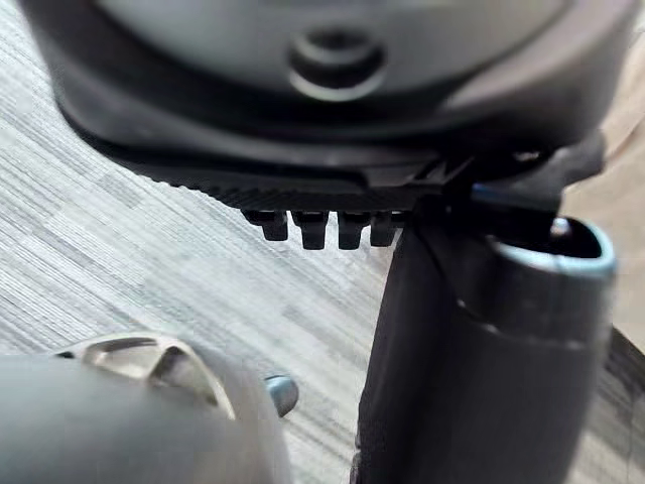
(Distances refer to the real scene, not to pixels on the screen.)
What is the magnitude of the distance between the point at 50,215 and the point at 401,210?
648 mm

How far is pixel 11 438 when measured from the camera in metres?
0.116

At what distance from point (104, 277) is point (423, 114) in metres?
0.615

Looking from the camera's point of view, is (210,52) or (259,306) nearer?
(210,52)

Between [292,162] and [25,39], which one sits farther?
[25,39]

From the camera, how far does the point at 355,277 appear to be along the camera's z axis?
0.676 metres

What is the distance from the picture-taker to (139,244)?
1.752 feet

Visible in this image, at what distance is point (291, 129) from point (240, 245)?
1.882 feet

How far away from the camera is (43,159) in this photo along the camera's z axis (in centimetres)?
50.9

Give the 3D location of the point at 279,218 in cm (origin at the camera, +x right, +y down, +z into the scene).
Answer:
(-2.3, -1.6, 12.1)

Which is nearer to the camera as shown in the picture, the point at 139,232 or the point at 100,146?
the point at 100,146

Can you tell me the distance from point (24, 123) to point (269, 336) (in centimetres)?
56.8

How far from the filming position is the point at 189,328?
53.4cm

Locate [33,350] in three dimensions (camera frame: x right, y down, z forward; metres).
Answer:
(-0.466, 0.140, 0.457)

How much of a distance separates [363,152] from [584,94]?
0.034m

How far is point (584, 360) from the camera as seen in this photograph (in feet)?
0.151

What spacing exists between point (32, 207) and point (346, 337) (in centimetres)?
59.9

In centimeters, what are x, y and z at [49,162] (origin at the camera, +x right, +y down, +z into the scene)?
(-49.3, -16.7, 51.2)

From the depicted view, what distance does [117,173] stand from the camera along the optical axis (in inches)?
21.47

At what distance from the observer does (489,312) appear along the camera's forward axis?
4.6 centimetres

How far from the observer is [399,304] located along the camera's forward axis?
0.208ft
